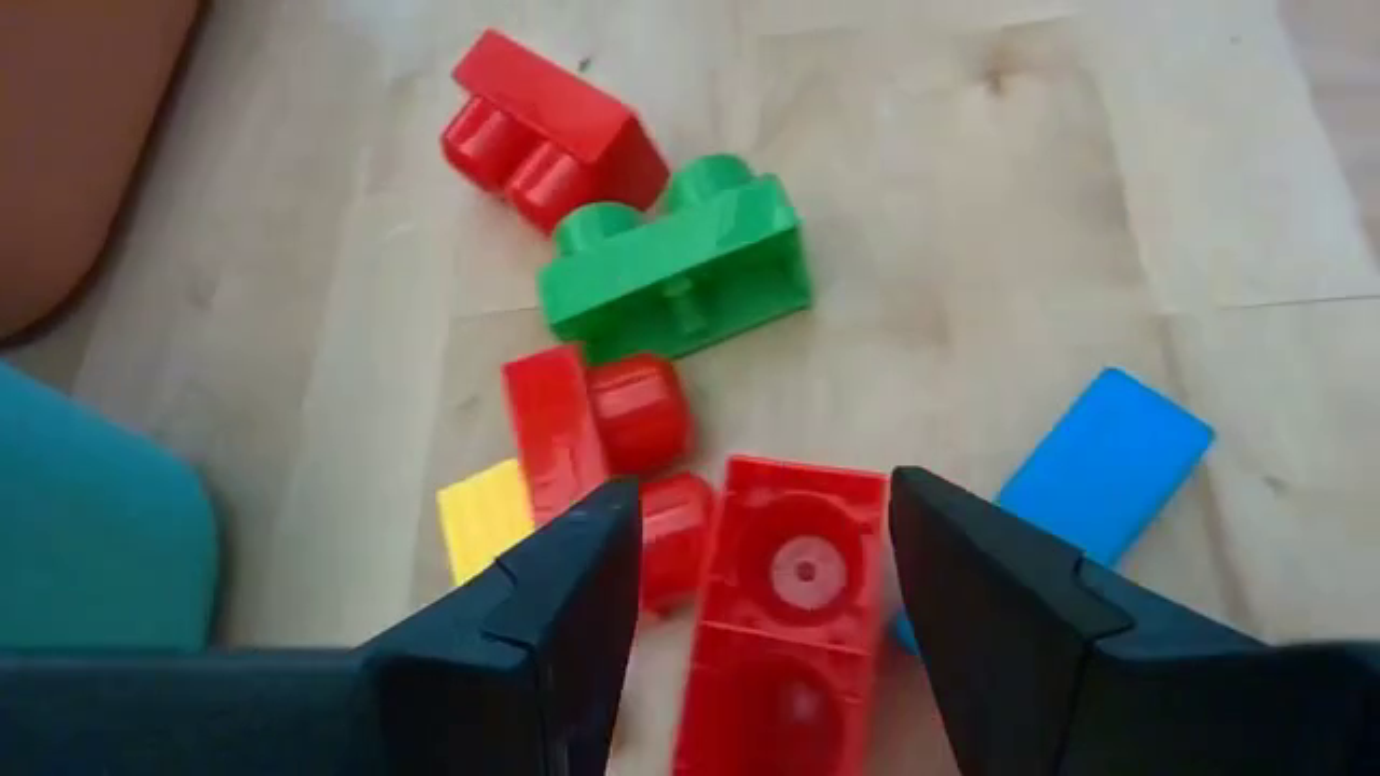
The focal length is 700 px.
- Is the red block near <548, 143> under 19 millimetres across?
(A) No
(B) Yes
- (A)
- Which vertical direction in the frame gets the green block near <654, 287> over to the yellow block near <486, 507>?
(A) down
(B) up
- (A)
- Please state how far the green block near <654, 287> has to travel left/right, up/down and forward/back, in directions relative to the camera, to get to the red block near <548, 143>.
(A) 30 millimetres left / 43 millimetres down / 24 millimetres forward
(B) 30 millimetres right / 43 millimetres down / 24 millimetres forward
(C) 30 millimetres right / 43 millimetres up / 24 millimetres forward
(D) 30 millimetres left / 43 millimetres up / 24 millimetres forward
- (D)
